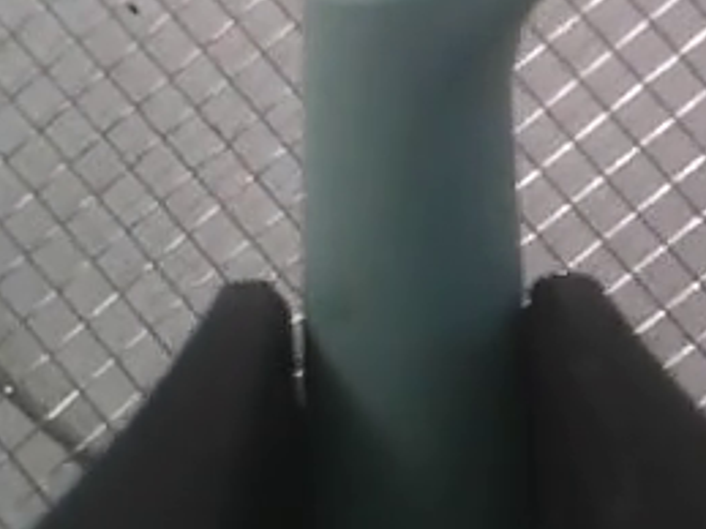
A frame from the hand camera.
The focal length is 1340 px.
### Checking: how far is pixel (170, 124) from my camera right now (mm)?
The image puts pixel (170, 124) at a depth of 187 millimetres.

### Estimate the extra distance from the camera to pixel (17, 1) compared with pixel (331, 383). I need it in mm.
Taking pixel (331, 383) as the reference, pixel (17, 1) is farther away by 79 millimetres.

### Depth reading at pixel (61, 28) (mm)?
Looking through the camera, pixel (61, 28) is about 187 millimetres away.

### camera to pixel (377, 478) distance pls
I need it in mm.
The image puts pixel (377, 478) at a depth of 106 millimetres.

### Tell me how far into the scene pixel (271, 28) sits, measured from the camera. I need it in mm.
Along the camera's viewing axis, pixel (271, 28) is 183 millimetres out.

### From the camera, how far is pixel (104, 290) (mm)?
The image puts pixel (104, 290) at a depth of 191 millimetres.

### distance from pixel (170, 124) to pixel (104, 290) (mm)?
The actual distance between pixel (170, 124) and pixel (104, 290) is close to 25 millimetres.

